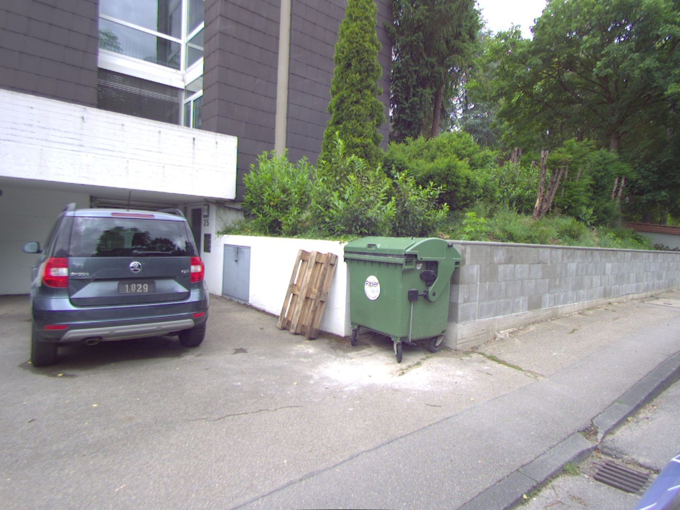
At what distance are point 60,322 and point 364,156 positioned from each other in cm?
488

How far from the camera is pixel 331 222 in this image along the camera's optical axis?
683 cm

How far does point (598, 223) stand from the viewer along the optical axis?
15338 millimetres

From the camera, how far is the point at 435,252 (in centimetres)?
505

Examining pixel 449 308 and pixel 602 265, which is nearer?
pixel 449 308

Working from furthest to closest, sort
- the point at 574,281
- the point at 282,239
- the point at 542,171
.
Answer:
the point at 542,171, the point at 574,281, the point at 282,239

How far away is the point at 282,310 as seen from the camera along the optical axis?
650 cm

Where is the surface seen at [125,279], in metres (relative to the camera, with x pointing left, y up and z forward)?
(2.23, -0.24, 4.42)

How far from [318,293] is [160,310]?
216 cm

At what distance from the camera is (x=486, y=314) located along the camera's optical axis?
5.99 metres

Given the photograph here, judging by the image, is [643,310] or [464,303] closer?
[464,303]

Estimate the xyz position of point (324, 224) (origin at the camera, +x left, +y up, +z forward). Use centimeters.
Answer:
(26, 48, 687)

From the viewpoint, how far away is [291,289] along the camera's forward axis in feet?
21.3

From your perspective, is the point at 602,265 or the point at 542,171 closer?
the point at 602,265

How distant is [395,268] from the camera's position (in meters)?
5.01

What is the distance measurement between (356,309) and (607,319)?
4799mm

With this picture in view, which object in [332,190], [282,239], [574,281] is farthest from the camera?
[574,281]

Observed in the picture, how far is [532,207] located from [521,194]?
1.89ft

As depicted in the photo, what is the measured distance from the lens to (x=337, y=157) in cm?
655

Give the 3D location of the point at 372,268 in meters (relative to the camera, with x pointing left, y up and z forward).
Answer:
(-0.41, -0.17, 5.36)

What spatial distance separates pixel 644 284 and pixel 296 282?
9602 millimetres

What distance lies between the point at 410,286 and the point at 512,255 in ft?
7.67

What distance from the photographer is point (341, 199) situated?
624cm
